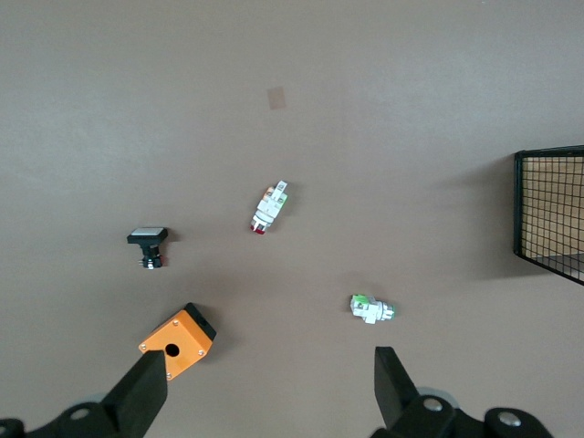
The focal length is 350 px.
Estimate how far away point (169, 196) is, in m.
0.539
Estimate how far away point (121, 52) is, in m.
0.503
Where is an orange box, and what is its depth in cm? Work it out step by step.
Pixel: (185, 338)
Endpoints: (163, 323), (195, 362)
Size in the image = sqrt((195 - 163)^2 + (362 - 323)^2) = 50 px
True size ≈ 7.6 cm
Depth = focal length * true size / size in the image = 350 * 7.6 / 50 = 53.2 cm
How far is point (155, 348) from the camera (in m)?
0.517
